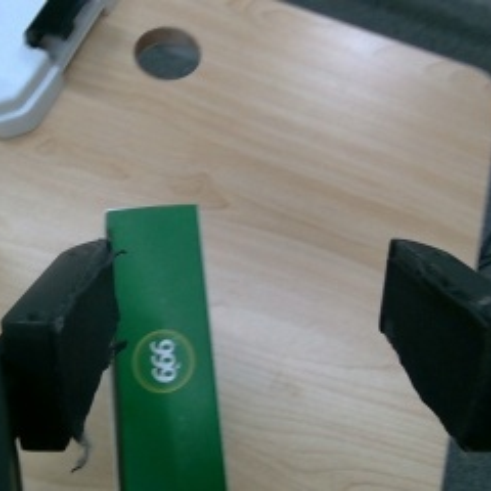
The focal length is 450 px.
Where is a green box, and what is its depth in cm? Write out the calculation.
Pixel: (168, 426)
Endpoints: (120, 353), (210, 346)
Apparent size = √((210 − 120)² + (353 − 346)²) = 90 px
Actual size ≈ 2.4 cm
Distance from the camera = focal length × actual size ÷ apparent size = 450 × 2.4 ÷ 90 = 12.0 cm
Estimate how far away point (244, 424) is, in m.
0.247
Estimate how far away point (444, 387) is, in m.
0.077
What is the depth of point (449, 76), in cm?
34.2
